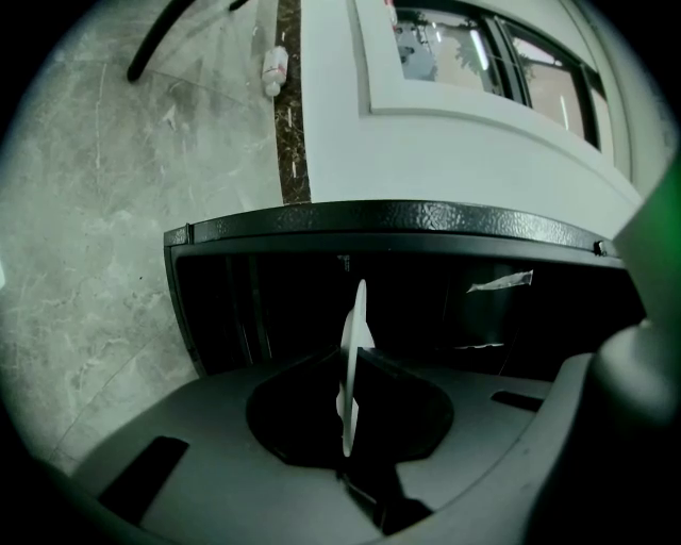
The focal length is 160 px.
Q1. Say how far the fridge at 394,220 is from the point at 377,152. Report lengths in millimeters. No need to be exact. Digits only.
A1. 387

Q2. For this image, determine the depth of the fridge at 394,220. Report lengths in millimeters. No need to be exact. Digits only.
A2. 91

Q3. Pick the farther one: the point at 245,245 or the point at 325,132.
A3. point at 325,132

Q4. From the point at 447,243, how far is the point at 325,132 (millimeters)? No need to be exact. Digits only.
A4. 462

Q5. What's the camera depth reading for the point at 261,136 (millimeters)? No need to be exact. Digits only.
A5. 317

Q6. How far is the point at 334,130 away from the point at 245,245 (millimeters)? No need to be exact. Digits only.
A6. 430

